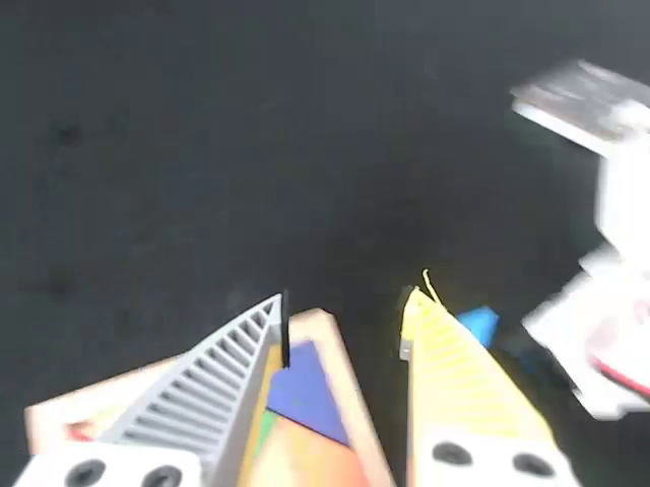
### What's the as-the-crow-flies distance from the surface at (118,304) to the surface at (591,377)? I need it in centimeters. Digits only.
23.7

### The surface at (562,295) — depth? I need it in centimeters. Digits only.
25.4

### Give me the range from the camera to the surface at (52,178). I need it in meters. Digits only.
0.232

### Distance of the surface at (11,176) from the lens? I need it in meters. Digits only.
0.227

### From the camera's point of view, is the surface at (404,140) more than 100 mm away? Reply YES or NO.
YES

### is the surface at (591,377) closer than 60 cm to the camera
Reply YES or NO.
YES

